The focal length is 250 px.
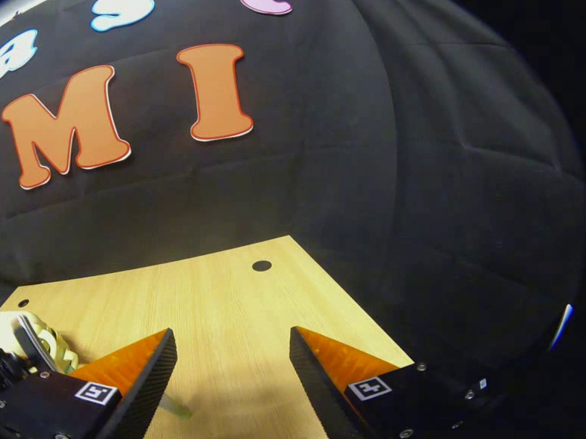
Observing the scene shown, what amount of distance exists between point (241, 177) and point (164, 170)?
0.213m

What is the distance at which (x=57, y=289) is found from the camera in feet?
1.592

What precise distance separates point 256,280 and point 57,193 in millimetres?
621

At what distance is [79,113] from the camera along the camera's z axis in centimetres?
36.6

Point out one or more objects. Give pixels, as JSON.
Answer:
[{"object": "suitcase", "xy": [5, 328]}]

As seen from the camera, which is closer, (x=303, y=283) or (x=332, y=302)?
(x=332, y=302)

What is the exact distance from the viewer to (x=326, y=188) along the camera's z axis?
79.6 centimetres

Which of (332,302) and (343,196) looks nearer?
(332,302)

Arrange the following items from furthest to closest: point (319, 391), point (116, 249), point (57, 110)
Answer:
1. point (116, 249)
2. point (57, 110)
3. point (319, 391)

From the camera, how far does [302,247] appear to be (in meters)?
0.872

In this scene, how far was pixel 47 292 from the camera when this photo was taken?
460 mm

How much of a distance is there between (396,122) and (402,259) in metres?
0.476

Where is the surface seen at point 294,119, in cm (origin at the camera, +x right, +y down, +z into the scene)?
(1.9, -31.9, 64.0)

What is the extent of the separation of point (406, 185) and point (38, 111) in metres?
1.048

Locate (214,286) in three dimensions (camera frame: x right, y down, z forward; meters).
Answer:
(-0.194, 0.195, 0.572)

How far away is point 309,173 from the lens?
2.440 ft

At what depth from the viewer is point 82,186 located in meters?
0.455

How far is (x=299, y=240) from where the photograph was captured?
0.854 metres
